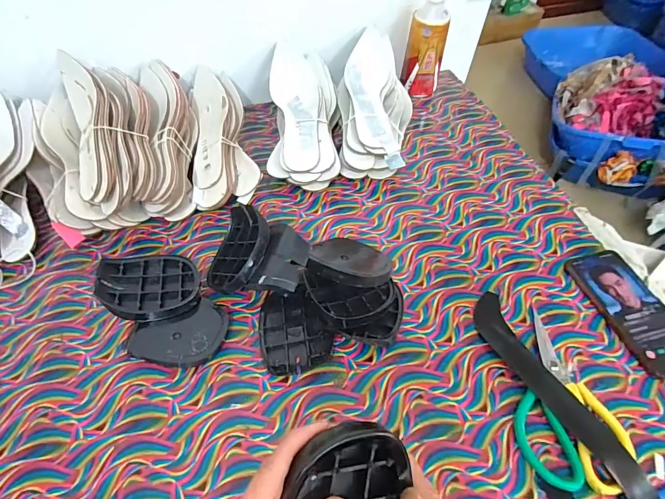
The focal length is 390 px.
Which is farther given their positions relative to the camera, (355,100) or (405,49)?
(405,49)

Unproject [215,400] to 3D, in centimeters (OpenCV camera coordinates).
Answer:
(-13.0, 16.7, 41.9)

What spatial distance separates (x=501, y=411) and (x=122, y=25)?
87.1 centimetres

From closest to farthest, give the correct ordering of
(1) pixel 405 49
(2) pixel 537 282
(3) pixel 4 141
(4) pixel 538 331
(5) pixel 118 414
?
(5) pixel 118 414
(4) pixel 538 331
(2) pixel 537 282
(3) pixel 4 141
(1) pixel 405 49

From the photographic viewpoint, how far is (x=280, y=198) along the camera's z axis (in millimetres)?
618

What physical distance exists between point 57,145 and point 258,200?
0.325 m

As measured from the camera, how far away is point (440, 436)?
0.410 meters

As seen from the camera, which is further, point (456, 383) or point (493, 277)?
point (493, 277)

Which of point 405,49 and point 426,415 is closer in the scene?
point 426,415

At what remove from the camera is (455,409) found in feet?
1.402

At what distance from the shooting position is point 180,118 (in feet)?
2.018

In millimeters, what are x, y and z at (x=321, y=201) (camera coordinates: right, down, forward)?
(-19, -76, 616)

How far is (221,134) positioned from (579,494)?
2.049 ft

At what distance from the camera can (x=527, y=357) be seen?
0.463 meters

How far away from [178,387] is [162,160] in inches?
12.41

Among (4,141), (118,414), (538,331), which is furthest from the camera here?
(4,141)

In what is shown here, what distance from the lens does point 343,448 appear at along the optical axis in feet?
0.809

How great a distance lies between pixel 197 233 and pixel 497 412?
1.489 ft

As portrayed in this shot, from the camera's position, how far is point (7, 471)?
0.369 meters

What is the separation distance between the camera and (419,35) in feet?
2.364

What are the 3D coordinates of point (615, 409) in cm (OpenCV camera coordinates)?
(30.3, 17.1, 43.8)

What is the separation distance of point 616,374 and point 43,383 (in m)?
0.657

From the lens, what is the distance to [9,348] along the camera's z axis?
450 mm
